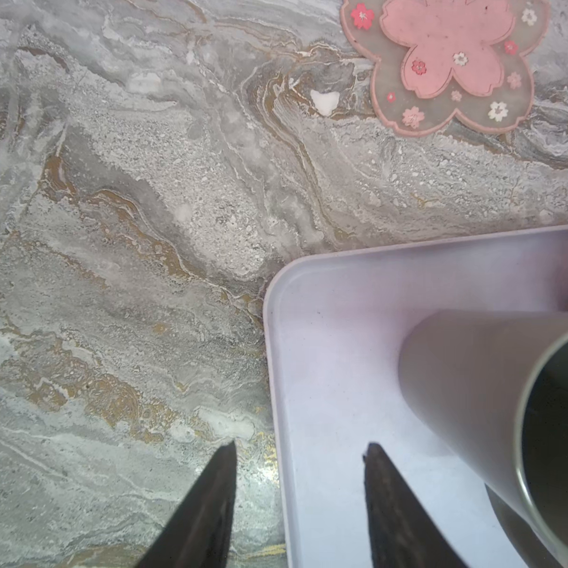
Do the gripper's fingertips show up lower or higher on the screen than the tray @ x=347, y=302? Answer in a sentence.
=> In the image, the gripper's fingertips appear lower than the tray @ x=347, y=302.
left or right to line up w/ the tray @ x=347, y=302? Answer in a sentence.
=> Relative to my fingers, the tray @ x=347, y=302 is on my right.
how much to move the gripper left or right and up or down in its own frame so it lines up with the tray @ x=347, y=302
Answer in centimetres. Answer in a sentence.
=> The alignment correction needed for the tray @ x=347, y=302 in the end effector's frame is 3.4 cm right and 2.4 cm down.
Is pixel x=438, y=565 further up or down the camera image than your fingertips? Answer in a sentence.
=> Pixel x=438, y=565 is further down in the camera image.
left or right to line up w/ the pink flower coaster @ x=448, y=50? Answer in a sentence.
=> Relative to my fingers, the pink flower coaster @ x=448, y=50 is on my right.
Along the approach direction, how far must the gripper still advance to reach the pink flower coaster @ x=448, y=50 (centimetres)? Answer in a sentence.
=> Along where the gripper points, the separation between its tips and the pink flower coaster @ x=448, y=50 is 21.7 cm.
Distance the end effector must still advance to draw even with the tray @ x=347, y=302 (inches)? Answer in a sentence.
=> The approach depth from the fingertips to the tray @ x=347, y=302 is about 5.0 in.
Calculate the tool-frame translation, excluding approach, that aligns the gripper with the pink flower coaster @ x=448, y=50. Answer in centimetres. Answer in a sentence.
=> Aligning the claw with the pink flower coaster @ x=448, y=50 in the gripper's frame takes 11.2 cm right and 12.3 cm up.
